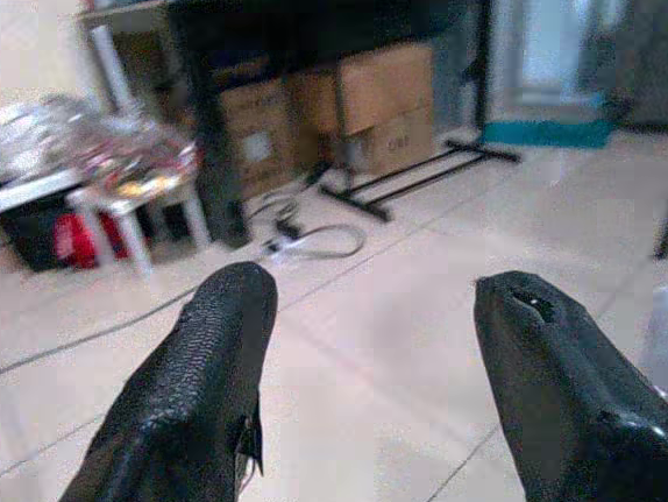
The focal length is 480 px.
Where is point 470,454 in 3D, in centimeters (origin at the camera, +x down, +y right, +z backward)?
(33.1, 22.3, -76.7)

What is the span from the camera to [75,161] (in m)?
1.195

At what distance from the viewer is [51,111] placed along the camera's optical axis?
126.9cm

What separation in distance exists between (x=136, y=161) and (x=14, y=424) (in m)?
0.633

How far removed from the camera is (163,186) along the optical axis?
122.3 centimetres

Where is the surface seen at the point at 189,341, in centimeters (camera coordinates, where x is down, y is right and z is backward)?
(1.3, -2.0, -6.8)

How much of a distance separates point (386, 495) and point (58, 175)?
122.9cm

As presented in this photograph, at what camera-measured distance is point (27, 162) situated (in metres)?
1.356

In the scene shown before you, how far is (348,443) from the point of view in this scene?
0.811 m

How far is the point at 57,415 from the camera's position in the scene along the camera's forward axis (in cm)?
93.2

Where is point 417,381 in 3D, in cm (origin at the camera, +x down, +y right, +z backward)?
(24.6, 15.8, -89.7)

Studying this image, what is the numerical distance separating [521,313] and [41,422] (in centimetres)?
108.0

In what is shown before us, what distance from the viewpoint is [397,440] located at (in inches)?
31.67

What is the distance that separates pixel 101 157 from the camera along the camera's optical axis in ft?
3.856

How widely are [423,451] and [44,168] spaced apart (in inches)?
50.23

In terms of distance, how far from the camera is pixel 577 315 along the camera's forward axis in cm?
7.7

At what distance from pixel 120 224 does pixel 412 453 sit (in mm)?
905

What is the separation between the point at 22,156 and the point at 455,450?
135.3cm
